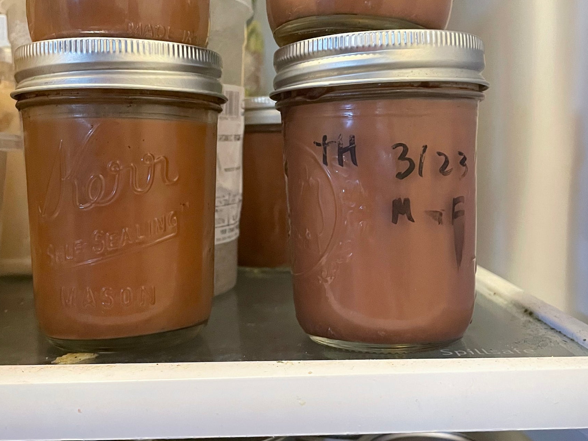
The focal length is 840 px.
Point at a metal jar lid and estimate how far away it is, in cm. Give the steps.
Pixel: (380, 59)
Endpoints: (275, 64), (481, 53)
Apparent size = sqrt((481 - 275)**2 + (64 - 53)**2) = 206 px
Actual size ~ 8.1 cm
Distance = focal length * actual size / apparent size = 840 * 8.1 / 206 = 33.0 cm
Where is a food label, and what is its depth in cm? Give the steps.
Pixel: (229, 166)
Endpoints: (226, 242), (233, 88)
Apparent size = sqrt((233 - 226)**2 + (242 - 88)**2) = 154 px
Actual size ~ 8.0 cm
Distance = focal length * actual size / apparent size = 840 * 8.0 / 154 = 43.6 cm
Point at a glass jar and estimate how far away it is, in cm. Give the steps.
Pixel: (381, 185)
Endpoints: (378, 33), (384, 345)
Apparent size = sqrt((384 - 378)**2 + (345 - 33)**2) = 312 px
Actual size ~ 12.4 cm
Distance = focal length * actual size / apparent size = 840 * 12.4 / 312 = 33.4 cm
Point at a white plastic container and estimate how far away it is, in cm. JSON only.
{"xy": [230, 116], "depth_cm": 42.8}
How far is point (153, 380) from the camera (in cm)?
30.6
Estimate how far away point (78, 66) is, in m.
0.328
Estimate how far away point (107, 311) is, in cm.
33.6
